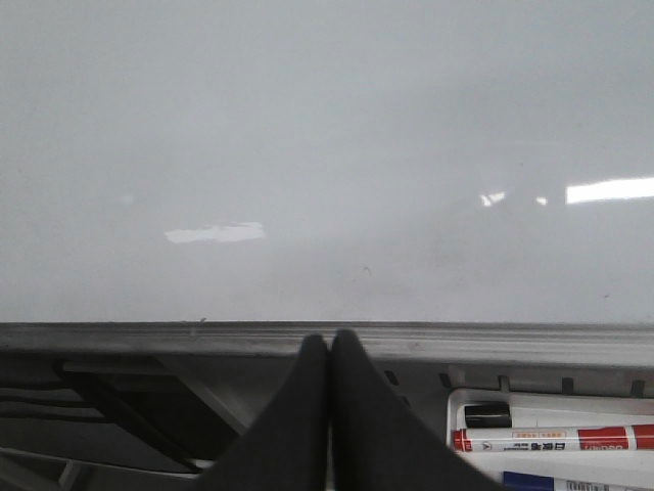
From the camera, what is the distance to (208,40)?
10.32 inches

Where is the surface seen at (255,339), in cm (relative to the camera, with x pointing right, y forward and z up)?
(-4.1, 27.5, -5.7)

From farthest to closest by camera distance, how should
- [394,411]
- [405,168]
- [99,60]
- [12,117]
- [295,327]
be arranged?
[12,117]
[99,60]
[295,327]
[405,168]
[394,411]

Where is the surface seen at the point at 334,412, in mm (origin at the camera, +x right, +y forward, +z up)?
(1, 91, -32)

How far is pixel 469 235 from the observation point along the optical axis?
22.5 cm

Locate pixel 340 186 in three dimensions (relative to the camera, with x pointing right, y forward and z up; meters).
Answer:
(0.005, 0.245, 0.024)

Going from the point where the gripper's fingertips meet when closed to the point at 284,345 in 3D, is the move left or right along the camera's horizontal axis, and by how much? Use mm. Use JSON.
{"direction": "left", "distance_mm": 26}

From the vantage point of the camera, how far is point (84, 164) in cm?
30.6

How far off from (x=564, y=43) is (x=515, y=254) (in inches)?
3.44

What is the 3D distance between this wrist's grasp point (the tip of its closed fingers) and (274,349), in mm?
158

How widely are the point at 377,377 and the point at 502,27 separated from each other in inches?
6.87

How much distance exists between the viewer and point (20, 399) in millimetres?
564

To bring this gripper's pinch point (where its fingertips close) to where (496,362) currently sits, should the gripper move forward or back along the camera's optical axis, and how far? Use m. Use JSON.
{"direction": "forward", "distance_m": 0.108}

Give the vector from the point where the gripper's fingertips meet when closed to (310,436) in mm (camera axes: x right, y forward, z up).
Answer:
(-4, -44, 3)

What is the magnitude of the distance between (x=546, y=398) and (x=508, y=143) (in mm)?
196

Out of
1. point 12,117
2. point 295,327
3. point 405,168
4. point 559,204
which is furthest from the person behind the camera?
point 12,117

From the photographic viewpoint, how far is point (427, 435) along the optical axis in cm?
7.3

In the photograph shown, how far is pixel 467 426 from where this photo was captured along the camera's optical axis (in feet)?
1.13

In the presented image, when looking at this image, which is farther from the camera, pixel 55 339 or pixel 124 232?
pixel 55 339

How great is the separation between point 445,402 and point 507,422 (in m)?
0.05

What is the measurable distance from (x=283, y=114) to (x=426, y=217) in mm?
88

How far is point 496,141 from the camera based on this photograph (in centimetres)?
21.5

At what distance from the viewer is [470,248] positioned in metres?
0.23

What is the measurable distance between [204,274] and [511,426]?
0.23 m

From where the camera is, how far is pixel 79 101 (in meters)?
0.30

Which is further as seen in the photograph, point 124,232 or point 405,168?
point 124,232
